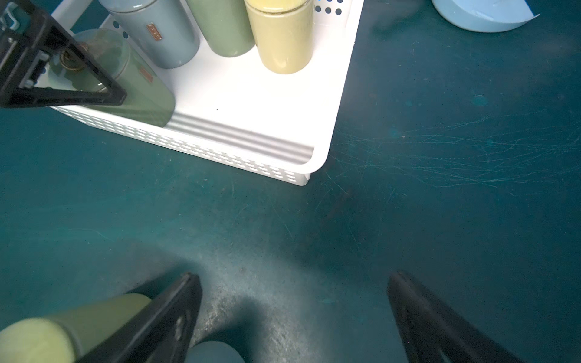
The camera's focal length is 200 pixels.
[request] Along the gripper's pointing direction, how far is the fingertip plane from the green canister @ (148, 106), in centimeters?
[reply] 18.5 centimeters
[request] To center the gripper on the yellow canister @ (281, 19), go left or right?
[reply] left
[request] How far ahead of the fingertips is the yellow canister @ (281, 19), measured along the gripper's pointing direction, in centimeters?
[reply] 20.2 centimeters
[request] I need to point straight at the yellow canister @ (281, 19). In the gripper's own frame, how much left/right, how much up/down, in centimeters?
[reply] 1.2 centimeters left, then 12.8 centimeters up
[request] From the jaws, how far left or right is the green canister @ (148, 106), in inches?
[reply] 6.7 inches left
